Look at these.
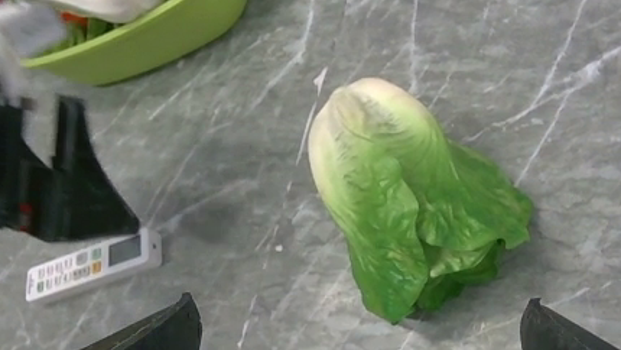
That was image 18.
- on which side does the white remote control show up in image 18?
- Left
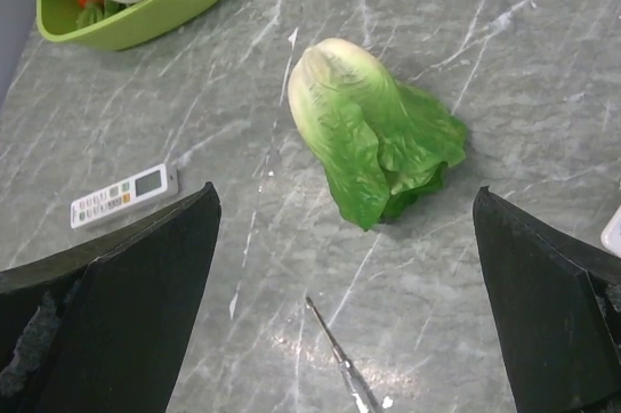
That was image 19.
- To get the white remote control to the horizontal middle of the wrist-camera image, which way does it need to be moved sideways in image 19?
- Right
